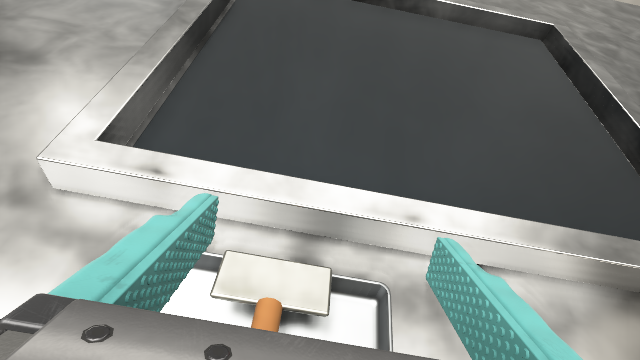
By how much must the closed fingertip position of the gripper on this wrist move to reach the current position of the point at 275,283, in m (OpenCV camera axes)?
(-0.031, 0.037, 0.049)

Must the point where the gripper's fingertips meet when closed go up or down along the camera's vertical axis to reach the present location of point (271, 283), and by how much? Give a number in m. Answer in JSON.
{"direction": "down", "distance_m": 0.037}

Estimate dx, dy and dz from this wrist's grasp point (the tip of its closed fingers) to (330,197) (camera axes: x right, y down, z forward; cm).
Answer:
(0.6, -1.6, 10.0)

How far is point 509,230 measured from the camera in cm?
29.0

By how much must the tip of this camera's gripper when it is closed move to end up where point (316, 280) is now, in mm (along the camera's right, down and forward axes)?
(-5, 37, 55)

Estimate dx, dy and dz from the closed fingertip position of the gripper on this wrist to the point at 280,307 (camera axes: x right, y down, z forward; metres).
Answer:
(-0.026, 0.047, 0.033)

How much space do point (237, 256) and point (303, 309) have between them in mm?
57

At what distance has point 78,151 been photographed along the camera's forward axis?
0.899 feet

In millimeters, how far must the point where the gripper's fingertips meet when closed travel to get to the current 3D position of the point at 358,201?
107

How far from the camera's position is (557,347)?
10.4cm

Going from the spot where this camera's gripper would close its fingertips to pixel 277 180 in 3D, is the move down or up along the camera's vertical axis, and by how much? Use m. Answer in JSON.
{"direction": "up", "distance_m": 0.029}

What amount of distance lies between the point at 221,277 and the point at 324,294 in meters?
0.07

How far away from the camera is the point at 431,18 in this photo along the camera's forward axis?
0.65 m

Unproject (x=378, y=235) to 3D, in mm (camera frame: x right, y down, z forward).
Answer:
(47, 45, 290)

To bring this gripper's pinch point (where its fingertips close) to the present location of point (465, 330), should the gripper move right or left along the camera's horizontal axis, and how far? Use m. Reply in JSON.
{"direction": "right", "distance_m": 0.053}

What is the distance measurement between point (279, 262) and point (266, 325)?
0.05 m

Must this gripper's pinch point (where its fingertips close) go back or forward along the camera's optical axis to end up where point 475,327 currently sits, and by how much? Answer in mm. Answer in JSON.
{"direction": "back", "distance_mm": 51}

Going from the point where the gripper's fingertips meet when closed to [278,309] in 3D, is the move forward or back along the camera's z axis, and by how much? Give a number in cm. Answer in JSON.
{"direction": "forward", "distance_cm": 3.0}

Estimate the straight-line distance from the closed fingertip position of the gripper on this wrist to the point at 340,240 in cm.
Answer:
11.9

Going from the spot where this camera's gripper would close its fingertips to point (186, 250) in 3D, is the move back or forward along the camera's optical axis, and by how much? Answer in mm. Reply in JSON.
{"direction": "back", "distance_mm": 43}
